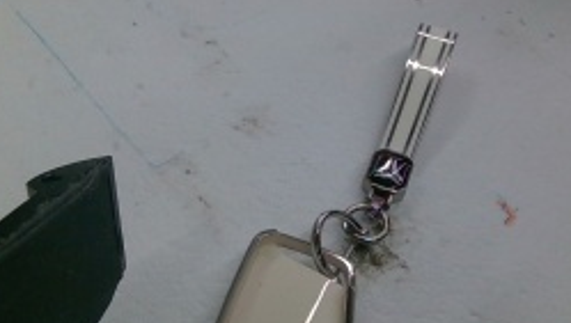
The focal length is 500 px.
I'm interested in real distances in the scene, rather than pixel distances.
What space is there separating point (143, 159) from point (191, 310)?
0.214ft

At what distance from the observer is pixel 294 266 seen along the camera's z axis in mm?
156

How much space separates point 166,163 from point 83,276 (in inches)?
4.55

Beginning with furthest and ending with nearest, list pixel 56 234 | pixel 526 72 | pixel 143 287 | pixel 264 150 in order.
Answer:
pixel 526 72 → pixel 264 150 → pixel 143 287 → pixel 56 234

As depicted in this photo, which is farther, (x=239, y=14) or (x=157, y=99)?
(x=239, y=14)

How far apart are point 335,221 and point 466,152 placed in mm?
65

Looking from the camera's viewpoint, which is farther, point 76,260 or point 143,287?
point 143,287

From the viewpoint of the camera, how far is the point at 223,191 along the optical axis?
18.8 centimetres

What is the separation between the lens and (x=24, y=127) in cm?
20.4

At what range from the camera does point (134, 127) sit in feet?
0.675

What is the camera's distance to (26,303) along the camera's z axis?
2.62 inches

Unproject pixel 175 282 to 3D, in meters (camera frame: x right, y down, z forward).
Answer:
(-0.036, 0.040, 0.166)

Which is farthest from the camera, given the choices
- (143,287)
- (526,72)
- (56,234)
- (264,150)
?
(526,72)

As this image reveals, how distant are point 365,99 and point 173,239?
0.335 ft

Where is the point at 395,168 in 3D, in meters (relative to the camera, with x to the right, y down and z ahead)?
(0.041, 0.003, 0.185)

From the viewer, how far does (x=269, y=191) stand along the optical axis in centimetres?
18.9

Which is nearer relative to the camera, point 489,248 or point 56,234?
point 56,234

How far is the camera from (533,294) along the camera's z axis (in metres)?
0.166

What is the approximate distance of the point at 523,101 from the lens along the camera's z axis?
0.221 metres

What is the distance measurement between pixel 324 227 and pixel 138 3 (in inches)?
6.20

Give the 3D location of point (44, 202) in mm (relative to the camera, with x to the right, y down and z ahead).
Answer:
(-36, 6, 75)

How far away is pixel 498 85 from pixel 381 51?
57 millimetres

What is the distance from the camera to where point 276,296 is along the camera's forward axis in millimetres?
149
